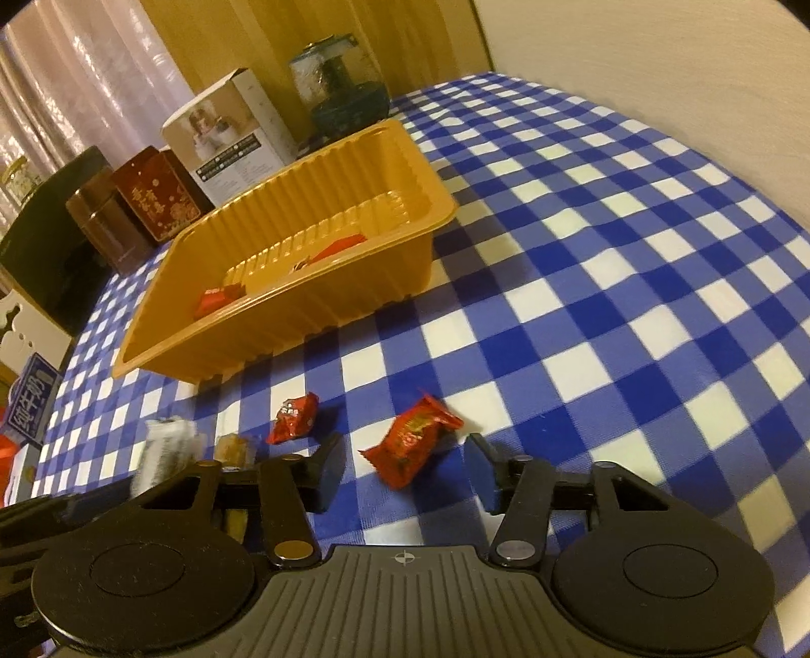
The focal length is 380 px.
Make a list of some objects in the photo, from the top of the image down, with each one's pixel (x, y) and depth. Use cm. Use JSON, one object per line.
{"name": "glass jar", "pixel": [343, 92], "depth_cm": 44.5}
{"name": "white cardboard box", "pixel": [230, 138], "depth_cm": 42.9}
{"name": "brown canister", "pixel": [154, 183], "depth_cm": 46.6}
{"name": "brown canister", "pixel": [97, 207], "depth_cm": 44.5}
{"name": "yellow plastic basket", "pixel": [342, 233], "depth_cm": 33.5}
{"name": "red wrapped candy", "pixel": [339, 245], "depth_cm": 23.8}
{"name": "red wrapped candy", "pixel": [212, 300], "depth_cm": 29.4}
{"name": "red wrapped candy", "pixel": [295, 418], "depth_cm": 19.7}
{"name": "red wrapped candy", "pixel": [408, 444], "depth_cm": 16.5}

